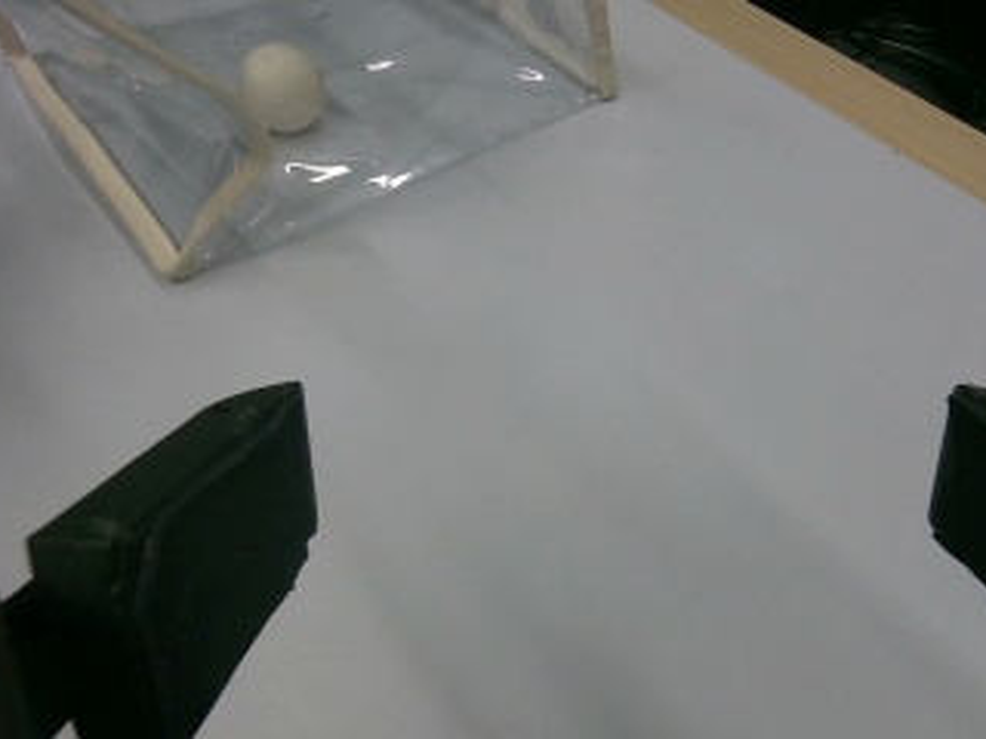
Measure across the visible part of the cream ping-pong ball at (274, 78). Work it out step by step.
Actual span ≈ 4.5 cm
Opposite edges: (250, 54), (315, 119)
Span in pixels = √((315 - 250)² + (119 - 54)²) = 92 px
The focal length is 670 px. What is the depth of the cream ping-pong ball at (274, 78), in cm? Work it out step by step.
Distance = focal length × actual span / span in pixels = 670 × 4.5 / 92 = 32.8 cm
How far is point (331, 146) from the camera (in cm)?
33.4
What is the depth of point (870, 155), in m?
0.358
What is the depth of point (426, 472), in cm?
23.5
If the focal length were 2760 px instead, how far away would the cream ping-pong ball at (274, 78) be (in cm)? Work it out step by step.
Distance = focal length × actual span / span in pixels = 2760 × 4.5 / 92 = 135.0 cm
